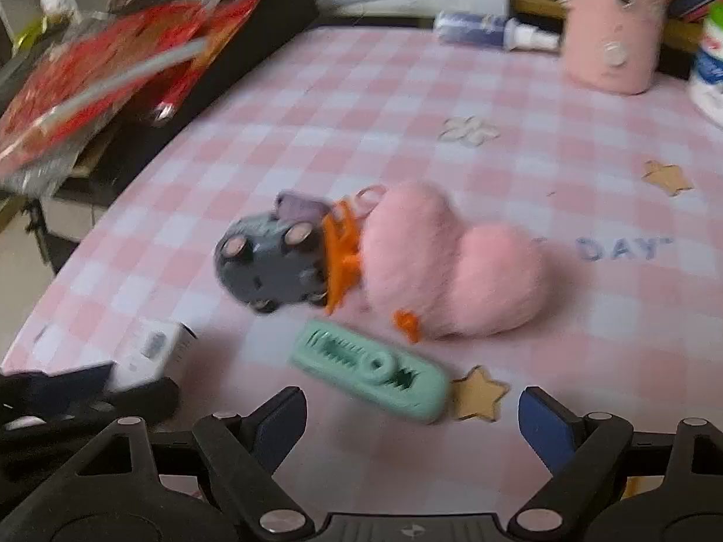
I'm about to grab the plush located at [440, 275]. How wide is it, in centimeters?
roughly 5.1 cm
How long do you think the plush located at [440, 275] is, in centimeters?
It measures roughly 7.8 cm.
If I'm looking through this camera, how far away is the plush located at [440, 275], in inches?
Looks like 6.6 in.
